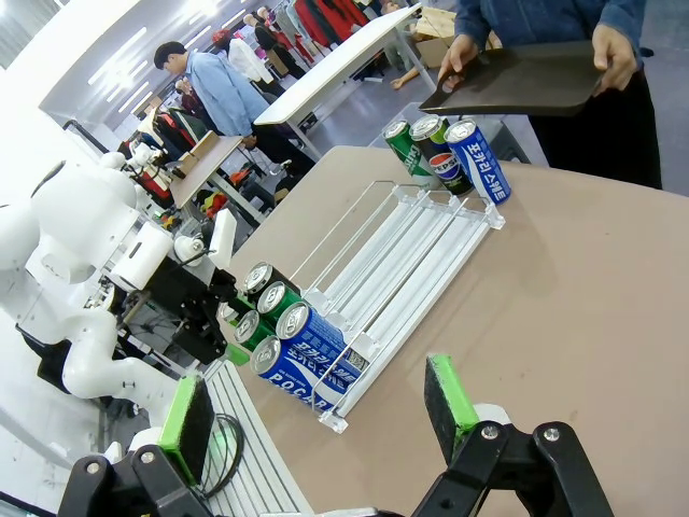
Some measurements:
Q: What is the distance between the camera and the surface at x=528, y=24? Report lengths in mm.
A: Roughly 594 millimetres from the viewpoint.
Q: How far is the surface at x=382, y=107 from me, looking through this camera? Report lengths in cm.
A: Depth: 337.3 centimetres.
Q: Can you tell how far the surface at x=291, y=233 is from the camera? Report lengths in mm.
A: Somewhere near 946 millimetres.
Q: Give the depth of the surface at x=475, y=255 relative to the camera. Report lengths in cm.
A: The depth is 53.4 centimetres.
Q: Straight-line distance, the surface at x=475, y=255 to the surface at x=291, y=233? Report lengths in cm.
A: They're about 52.3 centimetres apart.
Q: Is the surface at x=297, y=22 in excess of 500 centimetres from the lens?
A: no
